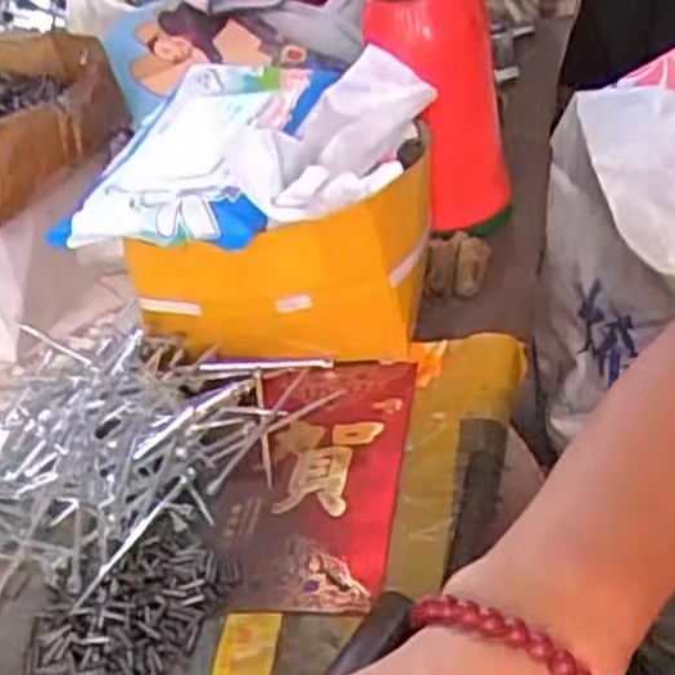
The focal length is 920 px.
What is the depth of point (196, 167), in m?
0.49
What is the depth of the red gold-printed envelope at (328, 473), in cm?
46.0
